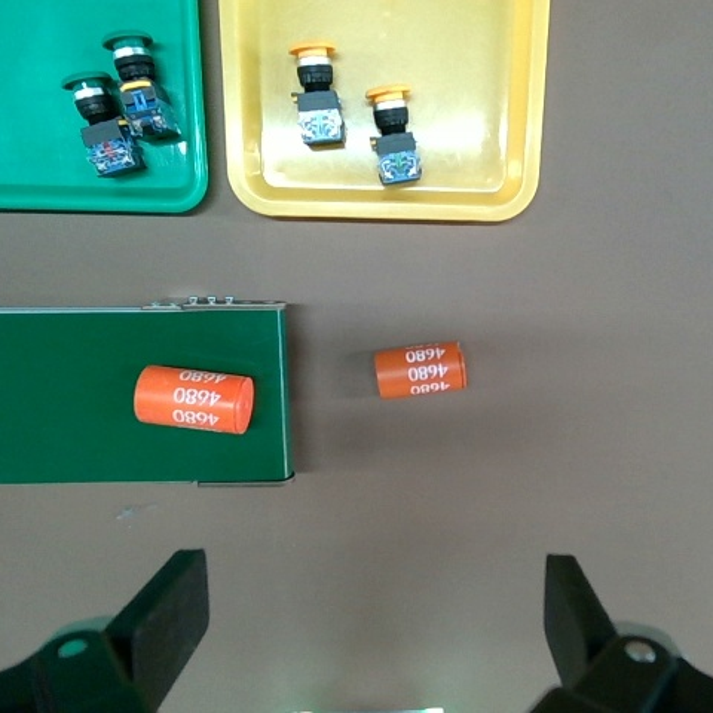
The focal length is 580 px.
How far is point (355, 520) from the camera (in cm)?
59.1
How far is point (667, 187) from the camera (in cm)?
52.8
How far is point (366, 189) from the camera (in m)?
0.516
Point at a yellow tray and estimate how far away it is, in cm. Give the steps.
Location: (470, 55)
Edge pixels: (226, 110), (542, 110)
Span in pixels = 542 - 226 = 316 px
Real span ≈ 26.6 cm
Distance = focal length * real span / span in pixels = 580 * 26.6 / 316 = 48.8 cm
